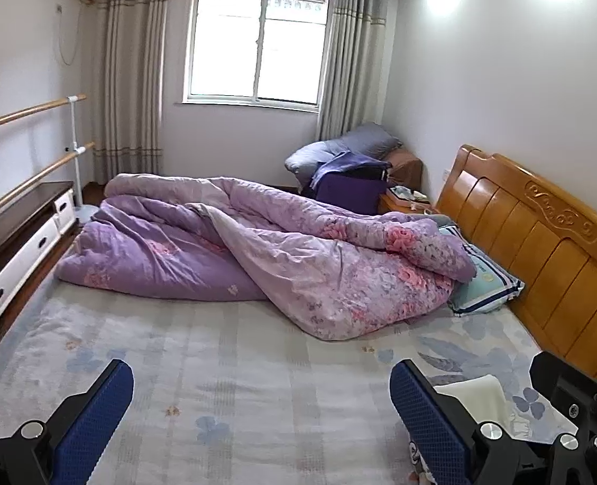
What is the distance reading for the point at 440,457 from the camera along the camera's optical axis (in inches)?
3.20

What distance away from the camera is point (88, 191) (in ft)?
9.735

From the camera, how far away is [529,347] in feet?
3.683

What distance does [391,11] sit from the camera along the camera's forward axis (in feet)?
9.575

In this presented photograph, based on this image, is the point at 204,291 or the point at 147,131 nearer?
the point at 204,291

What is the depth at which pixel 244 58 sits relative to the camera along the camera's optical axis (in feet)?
10.103

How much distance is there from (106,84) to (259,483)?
3.613 m

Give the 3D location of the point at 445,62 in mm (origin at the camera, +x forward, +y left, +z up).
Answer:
(2226, -1280, 1525)

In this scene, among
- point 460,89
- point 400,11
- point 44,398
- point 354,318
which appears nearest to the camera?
point 44,398

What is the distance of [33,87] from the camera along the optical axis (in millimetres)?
1783

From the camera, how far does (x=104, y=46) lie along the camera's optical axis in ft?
8.145

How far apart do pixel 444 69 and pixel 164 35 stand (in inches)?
105.62

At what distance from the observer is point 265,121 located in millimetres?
3304

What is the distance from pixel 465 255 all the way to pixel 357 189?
1.435m

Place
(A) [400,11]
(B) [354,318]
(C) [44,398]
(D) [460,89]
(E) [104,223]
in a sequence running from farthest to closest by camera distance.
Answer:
(A) [400,11], (D) [460,89], (E) [104,223], (B) [354,318], (C) [44,398]

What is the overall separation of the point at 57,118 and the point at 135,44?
1093 millimetres

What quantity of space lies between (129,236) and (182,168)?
2.332 meters

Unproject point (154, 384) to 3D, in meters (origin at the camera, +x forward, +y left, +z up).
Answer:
(0.744, 0.380, -0.380)

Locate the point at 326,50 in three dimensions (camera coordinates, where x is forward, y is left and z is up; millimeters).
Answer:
(3043, -360, 2068)

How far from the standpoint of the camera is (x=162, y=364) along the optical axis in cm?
81.0

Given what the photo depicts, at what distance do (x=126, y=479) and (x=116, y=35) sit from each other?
3.633 m

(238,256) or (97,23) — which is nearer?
(238,256)
